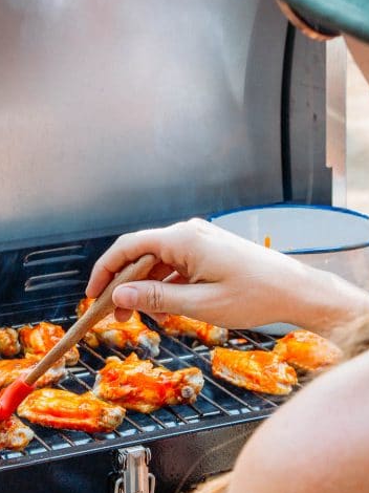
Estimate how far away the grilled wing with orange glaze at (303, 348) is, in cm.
234.4
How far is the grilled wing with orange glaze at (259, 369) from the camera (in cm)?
225.0
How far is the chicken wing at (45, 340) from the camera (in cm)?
240.6
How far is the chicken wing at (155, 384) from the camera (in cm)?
215.0
